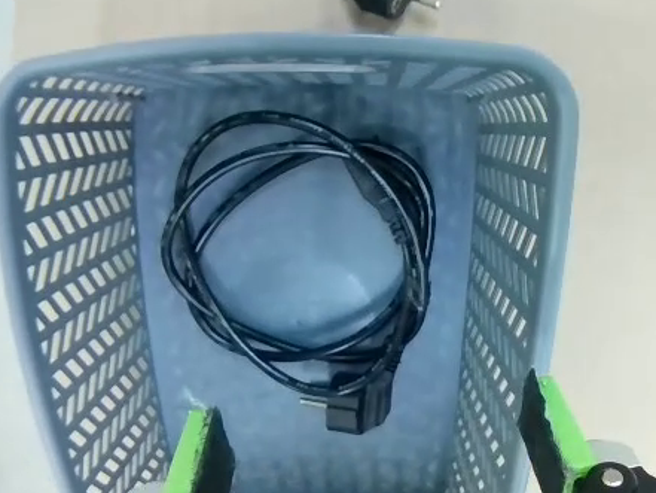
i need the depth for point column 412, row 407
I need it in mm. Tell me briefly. 338 millimeters or so.
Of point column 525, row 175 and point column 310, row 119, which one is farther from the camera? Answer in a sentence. It's point column 310, row 119.
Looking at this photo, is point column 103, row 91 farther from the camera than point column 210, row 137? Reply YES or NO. NO
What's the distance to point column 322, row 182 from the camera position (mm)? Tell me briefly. Depth: 306 millimeters.
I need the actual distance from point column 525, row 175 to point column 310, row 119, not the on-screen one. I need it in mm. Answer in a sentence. It's about 116 millimeters.
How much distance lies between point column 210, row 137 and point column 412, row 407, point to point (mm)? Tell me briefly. About 208 millimeters.
